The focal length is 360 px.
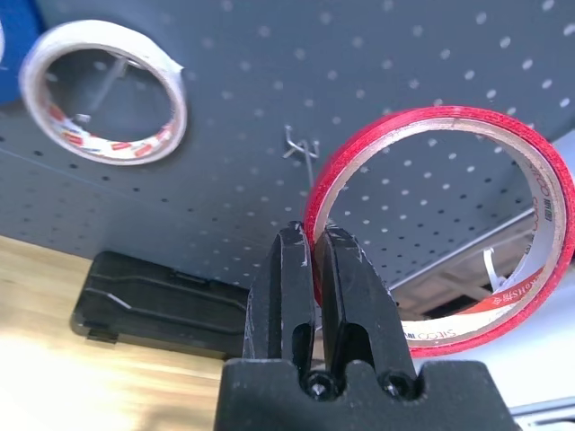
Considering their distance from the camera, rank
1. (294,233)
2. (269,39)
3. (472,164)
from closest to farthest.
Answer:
(294,233) → (269,39) → (472,164)

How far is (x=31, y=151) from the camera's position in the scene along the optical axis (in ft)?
0.90

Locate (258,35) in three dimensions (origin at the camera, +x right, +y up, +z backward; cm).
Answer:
(-1.3, 10.7, -21.1)

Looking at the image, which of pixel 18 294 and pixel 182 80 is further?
pixel 18 294

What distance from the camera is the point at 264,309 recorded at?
8.7cm

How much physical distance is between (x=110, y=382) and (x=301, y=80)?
32.5 cm

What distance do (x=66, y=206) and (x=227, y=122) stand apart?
18.1 centimetres

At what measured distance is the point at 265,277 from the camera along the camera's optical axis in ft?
0.32

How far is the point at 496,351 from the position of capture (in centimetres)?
46.8

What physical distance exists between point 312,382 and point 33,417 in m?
0.34

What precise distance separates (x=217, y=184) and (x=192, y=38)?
0.404 feet

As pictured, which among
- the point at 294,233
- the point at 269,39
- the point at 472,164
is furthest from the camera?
the point at 472,164

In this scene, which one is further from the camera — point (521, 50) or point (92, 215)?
point (92, 215)

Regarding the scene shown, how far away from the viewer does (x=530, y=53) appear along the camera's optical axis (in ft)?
0.74

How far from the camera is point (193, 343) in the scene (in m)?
0.38

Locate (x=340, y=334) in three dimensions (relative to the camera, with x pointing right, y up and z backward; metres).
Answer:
(0.014, -0.027, -0.081)

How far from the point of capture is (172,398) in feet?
1.20

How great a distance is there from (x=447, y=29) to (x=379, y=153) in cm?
9.8

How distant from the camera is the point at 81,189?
308 millimetres

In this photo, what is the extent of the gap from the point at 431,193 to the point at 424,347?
0.697 ft

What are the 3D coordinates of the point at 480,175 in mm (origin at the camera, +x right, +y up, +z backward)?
(172, 34, -304)

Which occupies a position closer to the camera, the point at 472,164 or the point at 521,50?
the point at 521,50

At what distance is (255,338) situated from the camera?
80mm
